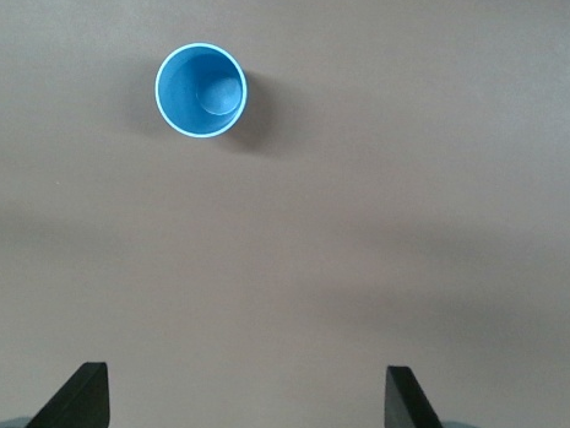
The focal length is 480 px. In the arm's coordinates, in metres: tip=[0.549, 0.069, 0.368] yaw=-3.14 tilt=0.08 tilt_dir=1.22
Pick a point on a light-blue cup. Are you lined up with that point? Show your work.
Light-blue cup: at (201, 84)
Where the gripper would land: (278, 194)
Gap right in the image ≈ -0.078 m
Gap up in the image ≈ 0.119 m
Image right, in the arm's axes = (cos(yaw), sin(yaw)) = (cos(-3.14), sin(-3.14)) = (-1.000, -0.002)
Image up, in the arm's axes = (-sin(yaw), cos(yaw)) = (0.002, -1.000)
Move = gap right · image right + gap up · image up = -0.078 · (-1.000, -0.002) + 0.119 · (0.002, -1.000) = (0.078, -0.119) m
Goal = tip + move = (0.549, 0.069) + (0.078, -0.119) = (0.627, -0.050) m
Distance to move = √(0.078² + (-0.119)²) = 0.142 m
Lined up (within 0.02 m)? 0.142 ≥ 0.02, so no
